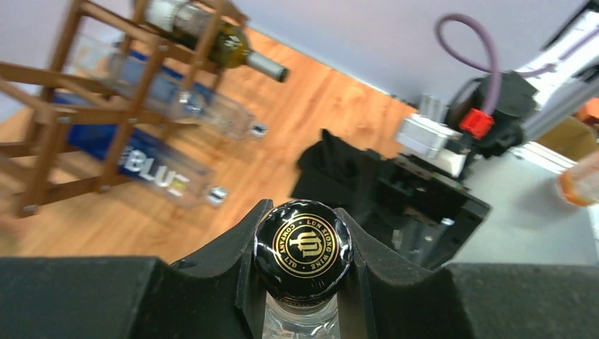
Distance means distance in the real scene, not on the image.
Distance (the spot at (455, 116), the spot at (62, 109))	15.9 inches
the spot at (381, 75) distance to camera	34.6 inches
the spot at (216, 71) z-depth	22.4 inches
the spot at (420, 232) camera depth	24.1 inches
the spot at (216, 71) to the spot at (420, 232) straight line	19.9 inches
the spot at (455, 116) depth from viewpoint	12.7 inches
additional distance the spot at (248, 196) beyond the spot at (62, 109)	10.4 inches
